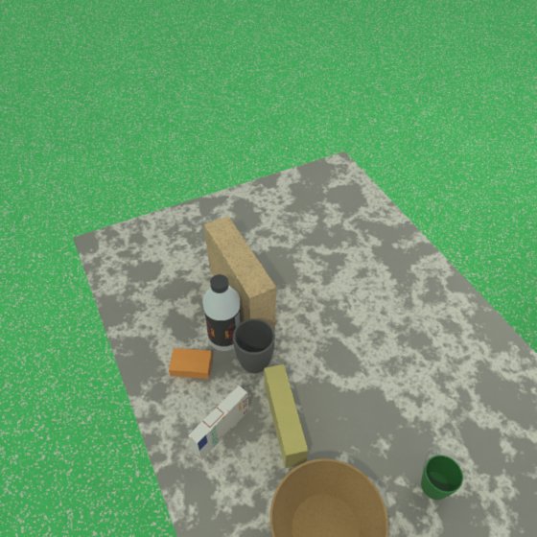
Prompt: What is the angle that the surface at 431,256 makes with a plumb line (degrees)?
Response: 90

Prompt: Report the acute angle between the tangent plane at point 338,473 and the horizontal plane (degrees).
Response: 65

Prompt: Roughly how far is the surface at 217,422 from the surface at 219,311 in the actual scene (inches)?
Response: 7

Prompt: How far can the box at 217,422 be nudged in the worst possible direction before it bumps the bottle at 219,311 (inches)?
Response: 4

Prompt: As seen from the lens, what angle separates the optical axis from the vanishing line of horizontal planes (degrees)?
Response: 50

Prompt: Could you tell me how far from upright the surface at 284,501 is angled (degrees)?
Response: 28

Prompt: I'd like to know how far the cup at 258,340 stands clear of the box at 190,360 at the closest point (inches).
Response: 2

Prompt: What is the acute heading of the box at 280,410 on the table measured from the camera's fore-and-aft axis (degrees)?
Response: 13

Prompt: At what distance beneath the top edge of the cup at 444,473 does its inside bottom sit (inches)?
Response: 2

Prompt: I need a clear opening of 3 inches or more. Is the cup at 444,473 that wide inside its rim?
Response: Nope.

